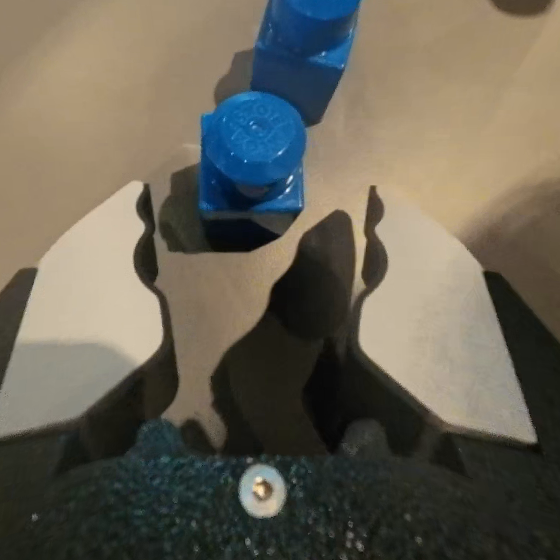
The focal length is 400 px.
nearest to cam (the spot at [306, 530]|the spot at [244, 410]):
The spot at [306, 530].
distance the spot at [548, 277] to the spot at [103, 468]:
173 mm.
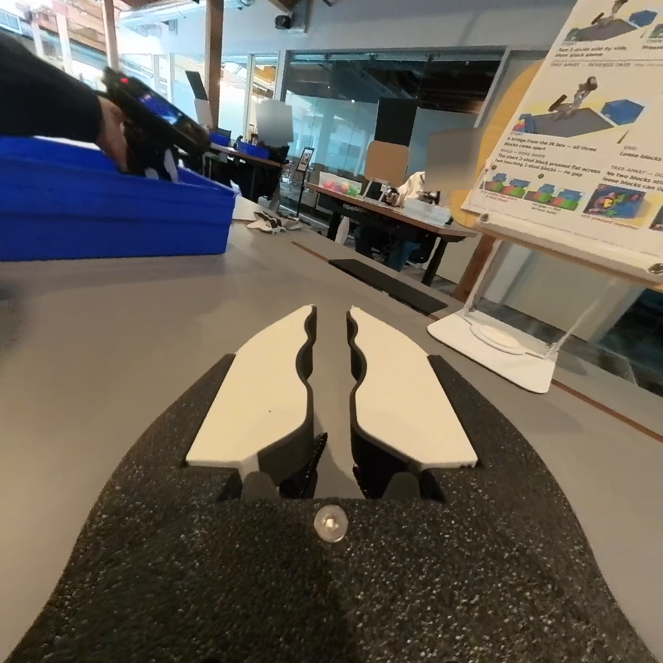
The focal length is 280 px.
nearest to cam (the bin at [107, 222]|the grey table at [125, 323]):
The grey table.
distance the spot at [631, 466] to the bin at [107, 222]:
621 mm.
